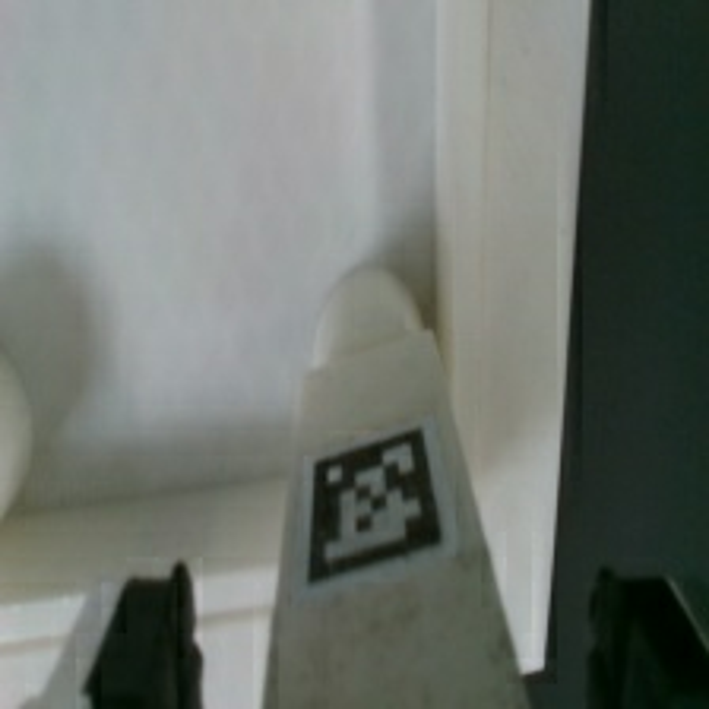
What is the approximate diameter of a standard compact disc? A standard compact disc is approximately 12 centimetres in diameter.
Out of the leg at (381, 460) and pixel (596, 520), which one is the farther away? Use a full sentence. In terms of distance to the camera, between the leg at (381, 460) and pixel (596, 520) the larger belongs to pixel (596, 520).
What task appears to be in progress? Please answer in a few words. Assembling a piece of furniture
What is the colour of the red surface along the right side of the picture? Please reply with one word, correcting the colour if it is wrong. Black
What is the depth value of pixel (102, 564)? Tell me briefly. The range from the camera to pixel (102, 564) is 14 cm.
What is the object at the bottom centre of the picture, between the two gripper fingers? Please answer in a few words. A pale part bearing a square marker
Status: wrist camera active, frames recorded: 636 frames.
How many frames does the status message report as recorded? The status message reports 636 recorded frames.
